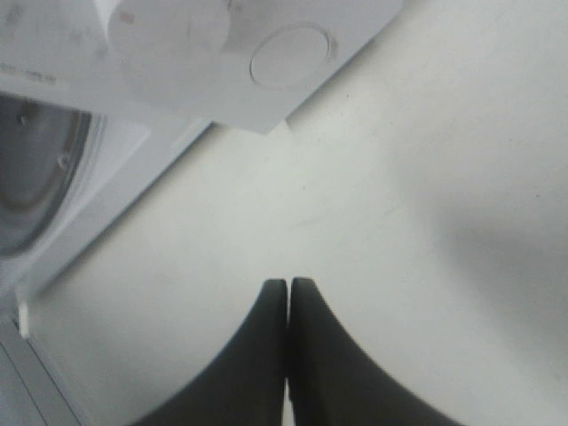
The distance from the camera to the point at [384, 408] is 64 mm.
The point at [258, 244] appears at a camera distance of 245 mm.
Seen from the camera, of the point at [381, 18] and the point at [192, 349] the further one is the point at [192, 349].
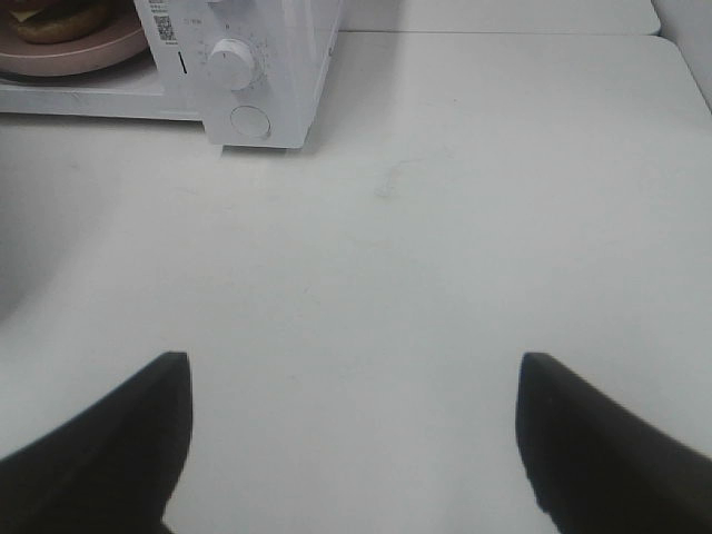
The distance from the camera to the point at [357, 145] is 551 mm.
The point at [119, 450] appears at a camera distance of 84 mm.
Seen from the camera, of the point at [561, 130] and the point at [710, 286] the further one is the point at [561, 130].
